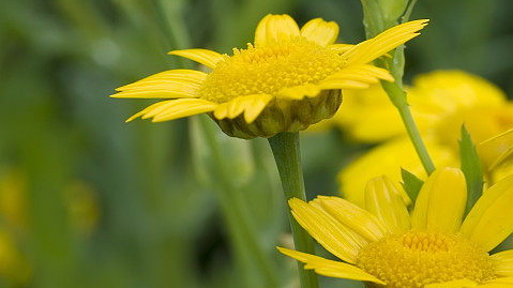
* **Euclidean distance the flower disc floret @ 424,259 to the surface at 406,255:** 0.3 cm
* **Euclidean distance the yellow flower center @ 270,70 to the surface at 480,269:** 3.9 cm
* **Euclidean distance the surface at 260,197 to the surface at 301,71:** 10.0 cm
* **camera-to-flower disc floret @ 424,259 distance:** 21.5 cm
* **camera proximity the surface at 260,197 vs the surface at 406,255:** The surface at 406,255
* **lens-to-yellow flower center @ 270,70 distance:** 21.9 cm
